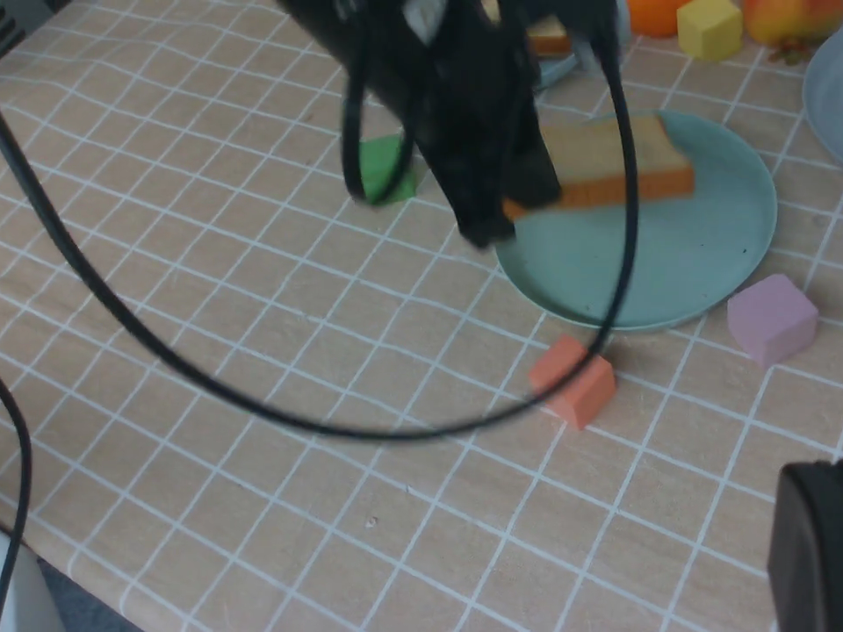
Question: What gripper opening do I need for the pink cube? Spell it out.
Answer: five centimetres

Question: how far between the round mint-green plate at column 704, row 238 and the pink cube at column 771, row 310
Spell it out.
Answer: nine centimetres

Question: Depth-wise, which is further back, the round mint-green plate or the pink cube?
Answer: the round mint-green plate

